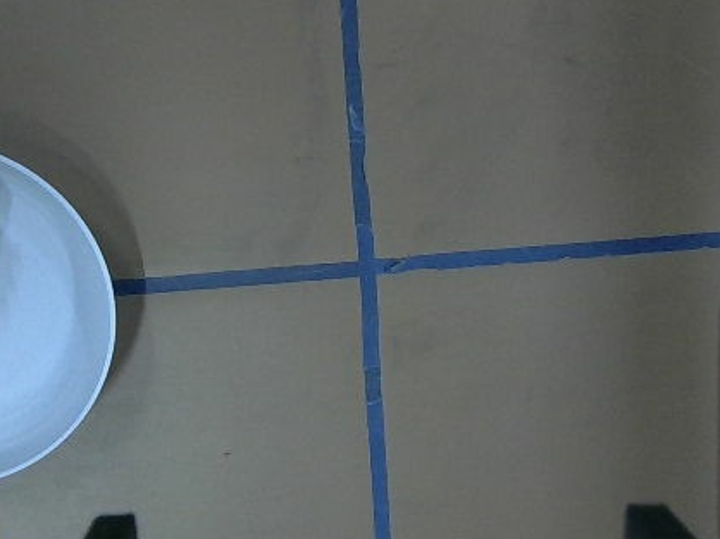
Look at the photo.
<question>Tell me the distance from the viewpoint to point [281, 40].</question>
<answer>approx. 46.0 centimetres</answer>
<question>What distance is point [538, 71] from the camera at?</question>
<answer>approx. 47.8 centimetres</answer>
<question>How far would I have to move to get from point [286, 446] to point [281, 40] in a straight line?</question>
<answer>approx. 24.6 centimetres</answer>
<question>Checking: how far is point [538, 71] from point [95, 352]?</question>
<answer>approx. 30.8 centimetres</answer>
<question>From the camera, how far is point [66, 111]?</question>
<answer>approx. 45.5 centimetres</answer>
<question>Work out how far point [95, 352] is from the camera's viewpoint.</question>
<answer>approx. 45.9 centimetres</answer>
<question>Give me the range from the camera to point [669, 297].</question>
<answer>approx. 50.9 centimetres</answer>
